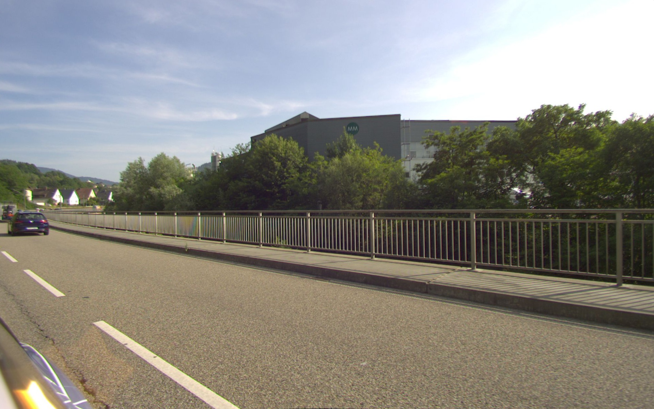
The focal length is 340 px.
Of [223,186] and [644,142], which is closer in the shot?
[644,142]

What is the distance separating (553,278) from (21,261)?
102 feet

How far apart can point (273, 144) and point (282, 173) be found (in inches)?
255

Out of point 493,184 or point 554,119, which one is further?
point 493,184

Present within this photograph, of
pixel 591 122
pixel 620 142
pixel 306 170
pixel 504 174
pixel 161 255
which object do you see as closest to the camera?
pixel 161 255

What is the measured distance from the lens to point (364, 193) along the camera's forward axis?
132 feet

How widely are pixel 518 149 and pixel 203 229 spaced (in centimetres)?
2866

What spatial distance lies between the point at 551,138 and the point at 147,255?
1279 inches

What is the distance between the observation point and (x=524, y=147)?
3042 cm

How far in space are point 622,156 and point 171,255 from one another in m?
27.2

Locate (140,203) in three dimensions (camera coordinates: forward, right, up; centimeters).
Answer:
(6877, -3662, 0)

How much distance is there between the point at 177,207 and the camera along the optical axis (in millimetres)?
50054

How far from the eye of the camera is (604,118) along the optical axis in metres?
28.1

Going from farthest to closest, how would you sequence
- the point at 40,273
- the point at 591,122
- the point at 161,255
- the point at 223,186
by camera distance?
the point at 223,186, the point at 591,122, the point at 161,255, the point at 40,273

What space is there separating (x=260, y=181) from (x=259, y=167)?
6.92 feet

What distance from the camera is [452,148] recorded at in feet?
102

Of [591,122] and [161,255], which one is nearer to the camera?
[161,255]

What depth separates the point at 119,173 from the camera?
251 ft

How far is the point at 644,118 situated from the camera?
904 inches

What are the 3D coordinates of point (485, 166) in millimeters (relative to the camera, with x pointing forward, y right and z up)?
(33786, 16259, 3513)

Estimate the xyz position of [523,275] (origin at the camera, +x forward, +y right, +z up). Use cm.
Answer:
(2452, 1453, -503)

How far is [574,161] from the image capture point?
2418 centimetres

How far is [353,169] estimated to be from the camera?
126ft
